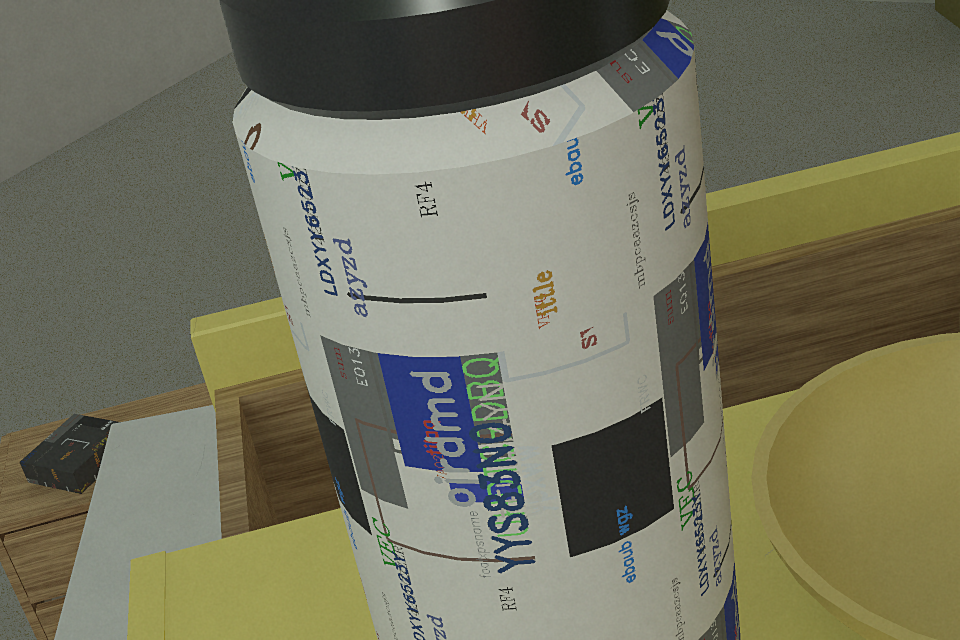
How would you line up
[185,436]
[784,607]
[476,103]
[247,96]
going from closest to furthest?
[476,103]
[247,96]
[784,607]
[185,436]

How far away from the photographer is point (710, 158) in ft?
9.400

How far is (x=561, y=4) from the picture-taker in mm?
148

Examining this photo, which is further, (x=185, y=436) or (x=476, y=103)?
(x=185, y=436)

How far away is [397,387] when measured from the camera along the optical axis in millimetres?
172

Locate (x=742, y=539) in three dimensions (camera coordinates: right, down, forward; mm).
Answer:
(58, 48, 284)

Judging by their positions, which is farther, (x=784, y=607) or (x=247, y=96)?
(x=784, y=607)

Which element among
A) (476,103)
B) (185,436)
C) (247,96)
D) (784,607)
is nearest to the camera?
(476,103)

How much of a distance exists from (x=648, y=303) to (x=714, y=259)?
0.940 feet

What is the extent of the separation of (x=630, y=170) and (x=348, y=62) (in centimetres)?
3.7

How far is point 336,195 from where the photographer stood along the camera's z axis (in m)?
0.158

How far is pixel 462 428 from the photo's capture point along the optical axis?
6.77 inches

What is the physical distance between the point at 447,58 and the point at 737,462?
183mm

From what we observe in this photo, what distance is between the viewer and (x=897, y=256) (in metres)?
0.455

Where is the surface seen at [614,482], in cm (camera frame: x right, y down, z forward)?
(1.9, 2.3, 18.0)

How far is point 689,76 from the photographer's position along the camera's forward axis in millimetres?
168

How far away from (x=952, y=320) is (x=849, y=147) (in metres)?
2.439

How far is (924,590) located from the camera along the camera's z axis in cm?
25.7

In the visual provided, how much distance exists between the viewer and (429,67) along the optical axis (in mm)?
148

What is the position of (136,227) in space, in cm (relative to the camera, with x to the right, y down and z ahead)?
(-81.2, -21.9, 304.8)

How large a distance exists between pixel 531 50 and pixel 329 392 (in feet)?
0.197

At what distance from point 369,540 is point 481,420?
37 mm
